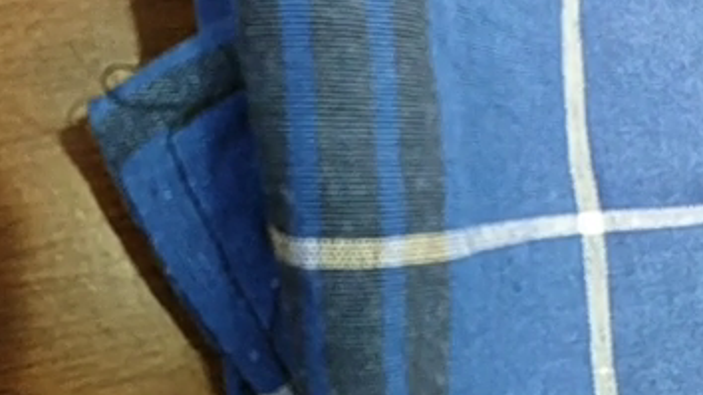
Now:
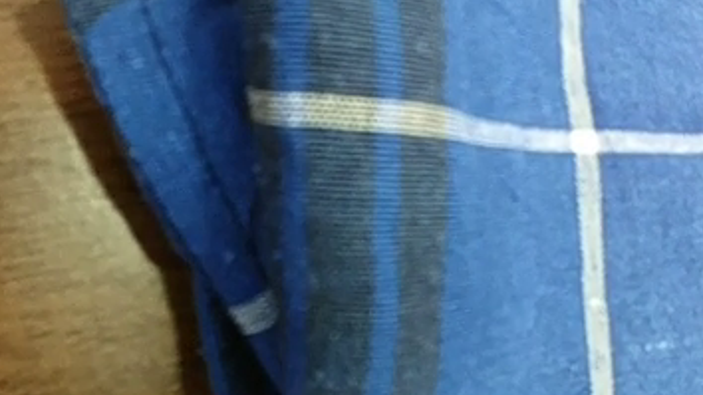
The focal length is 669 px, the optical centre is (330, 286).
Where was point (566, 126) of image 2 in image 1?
[574, 209]
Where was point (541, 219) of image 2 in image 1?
[543, 302]
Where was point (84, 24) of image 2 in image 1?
[118, 163]
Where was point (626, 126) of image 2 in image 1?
[631, 203]
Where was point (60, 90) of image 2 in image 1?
[101, 209]
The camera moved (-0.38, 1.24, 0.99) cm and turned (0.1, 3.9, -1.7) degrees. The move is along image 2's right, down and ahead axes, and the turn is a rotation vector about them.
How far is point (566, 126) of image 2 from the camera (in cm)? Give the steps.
In image 1: (574, 209)
Lens distortion: too large to triangulate
Depth ≈ 8.9 cm
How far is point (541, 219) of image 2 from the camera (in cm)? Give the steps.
In image 1: (543, 302)
Lens distortion: too large to triangulate
Depth ≈ 8.6 cm
